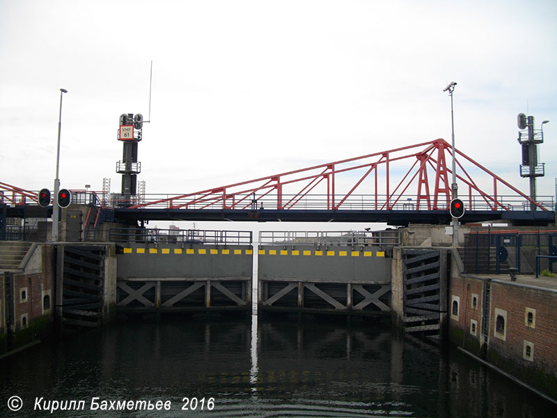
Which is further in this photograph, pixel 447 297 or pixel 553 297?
pixel 447 297

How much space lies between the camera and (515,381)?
16.0 metres

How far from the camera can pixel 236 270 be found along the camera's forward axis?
100ft

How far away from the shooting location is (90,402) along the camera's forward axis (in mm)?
14578

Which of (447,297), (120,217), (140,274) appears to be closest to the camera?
(447,297)

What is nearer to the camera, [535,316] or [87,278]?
[535,316]

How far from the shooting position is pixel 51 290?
23.4m

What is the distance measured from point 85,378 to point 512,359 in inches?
617

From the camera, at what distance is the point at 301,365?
1903 centimetres

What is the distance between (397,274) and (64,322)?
1869cm

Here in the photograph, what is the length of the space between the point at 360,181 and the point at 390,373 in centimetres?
2597

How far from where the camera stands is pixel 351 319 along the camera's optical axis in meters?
29.0

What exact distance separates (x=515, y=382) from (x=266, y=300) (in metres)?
17.1

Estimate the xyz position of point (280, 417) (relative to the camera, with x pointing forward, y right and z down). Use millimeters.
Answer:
(13523, 73, 6224)

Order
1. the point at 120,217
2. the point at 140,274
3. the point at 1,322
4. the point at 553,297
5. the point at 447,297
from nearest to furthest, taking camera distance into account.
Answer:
the point at 553,297 → the point at 1,322 → the point at 447,297 → the point at 140,274 → the point at 120,217

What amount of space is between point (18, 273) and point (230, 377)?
34.7ft

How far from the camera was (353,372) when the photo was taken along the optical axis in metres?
18.1

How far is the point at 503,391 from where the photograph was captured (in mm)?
15477

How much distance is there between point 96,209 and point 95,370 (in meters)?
15.4

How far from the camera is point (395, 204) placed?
36.8 m

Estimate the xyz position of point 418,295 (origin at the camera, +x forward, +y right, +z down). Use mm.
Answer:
(25844, 7963, 4905)

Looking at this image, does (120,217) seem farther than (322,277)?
Yes

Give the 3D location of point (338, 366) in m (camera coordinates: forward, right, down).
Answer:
(18.86, 2.51, 6.56)
